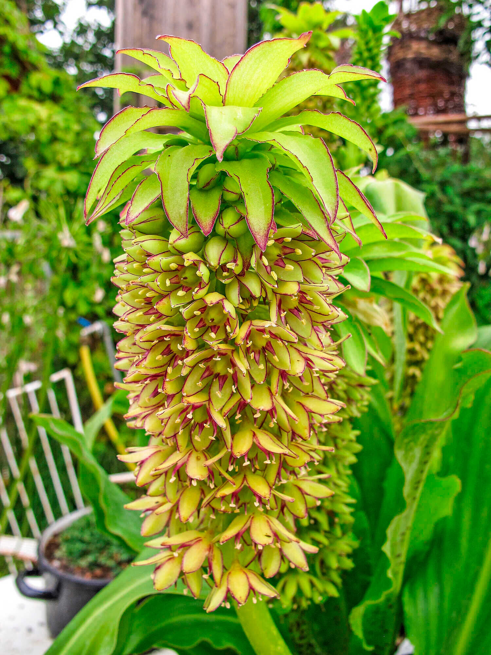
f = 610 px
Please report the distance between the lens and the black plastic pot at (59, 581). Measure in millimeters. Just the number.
804

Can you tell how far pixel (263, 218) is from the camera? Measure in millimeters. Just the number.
425

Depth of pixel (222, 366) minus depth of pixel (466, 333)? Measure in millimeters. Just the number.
-186

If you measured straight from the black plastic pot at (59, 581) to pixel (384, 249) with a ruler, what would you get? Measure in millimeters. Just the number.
602

